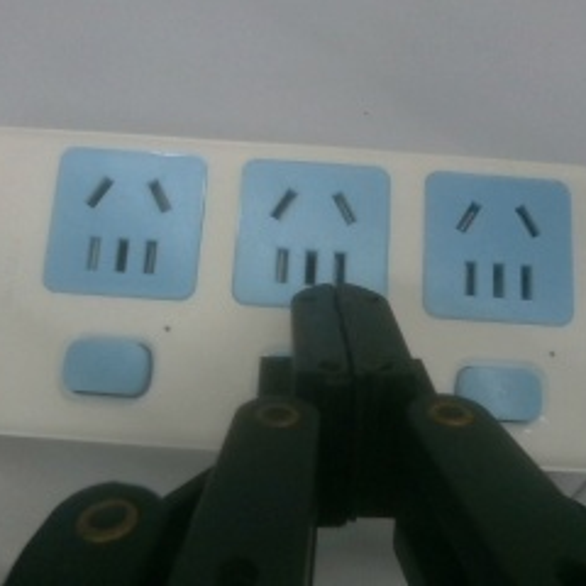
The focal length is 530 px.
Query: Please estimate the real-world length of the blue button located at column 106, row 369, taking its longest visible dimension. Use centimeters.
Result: Probably 1.8 centimeters.
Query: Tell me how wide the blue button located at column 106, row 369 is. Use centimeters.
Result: About 1.1 centimeters, judging by the image.
